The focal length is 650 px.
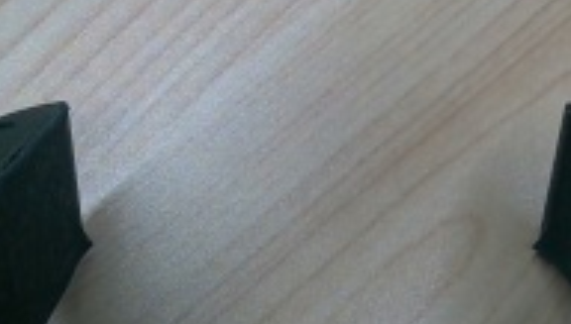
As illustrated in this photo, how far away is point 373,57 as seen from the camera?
120 millimetres

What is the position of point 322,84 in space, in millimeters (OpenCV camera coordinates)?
(7, -14, 117)

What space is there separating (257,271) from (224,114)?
29mm

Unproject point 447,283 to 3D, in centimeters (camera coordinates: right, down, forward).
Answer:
(2.6, 1.9, 10.3)

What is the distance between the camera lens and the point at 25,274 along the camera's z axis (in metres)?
0.077

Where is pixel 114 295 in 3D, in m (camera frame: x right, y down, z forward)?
(-0.027, 0.021, 0.101)

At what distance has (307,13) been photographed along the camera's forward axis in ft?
0.406

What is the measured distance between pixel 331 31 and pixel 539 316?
6.2cm

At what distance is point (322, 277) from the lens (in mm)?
103

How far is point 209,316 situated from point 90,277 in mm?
20

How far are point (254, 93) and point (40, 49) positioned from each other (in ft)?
0.134

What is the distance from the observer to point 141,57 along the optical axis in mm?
119

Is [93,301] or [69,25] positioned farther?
[69,25]

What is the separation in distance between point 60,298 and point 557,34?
101 mm

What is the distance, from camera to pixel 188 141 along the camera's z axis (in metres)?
0.112

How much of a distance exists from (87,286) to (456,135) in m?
0.067

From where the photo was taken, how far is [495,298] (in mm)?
102

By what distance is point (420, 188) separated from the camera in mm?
110

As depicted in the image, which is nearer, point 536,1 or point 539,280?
point 539,280

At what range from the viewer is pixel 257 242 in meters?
0.105

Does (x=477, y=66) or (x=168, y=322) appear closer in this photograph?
(x=168, y=322)
